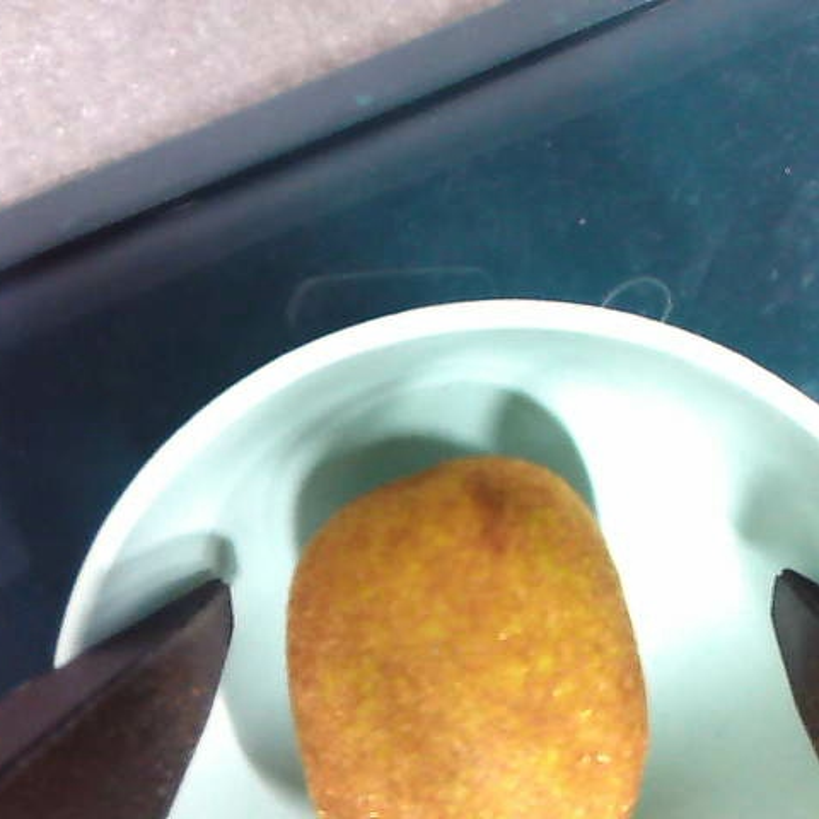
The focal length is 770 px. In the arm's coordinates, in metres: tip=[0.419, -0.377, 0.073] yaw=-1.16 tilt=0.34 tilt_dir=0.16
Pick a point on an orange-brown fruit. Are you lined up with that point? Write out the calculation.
Orange-brown fruit: at (468, 640)
Spot straight below the gripper: (512, 596)
Error right in the image ≈ -0.007 m
Error up in the image ≈ -0.002 m
Image right, in the arm's axes = (cos(yaw), sin(yaw)) = (cos(-1.16), sin(-1.16)) = (0.399, -0.917)
Image up, in the arm's axes = (-sin(yaw), cos(yaw)) = (0.917, 0.399)
Move = error right * image right + error up * image up = -0.007 * (0.399, -0.917) + (-0.002) * (0.917, 0.399) = (-0.005, 0.006) m
Goal = tip + move = (0.419, -0.377) + (-0.005, 0.006) = (0.414, -0.371) m
Distance to move = sqrt((-0.005)^2 + 0.006^2) = 0.008 m
Lined up (within 0.02 m)? 0.008 < 0.02, so yes
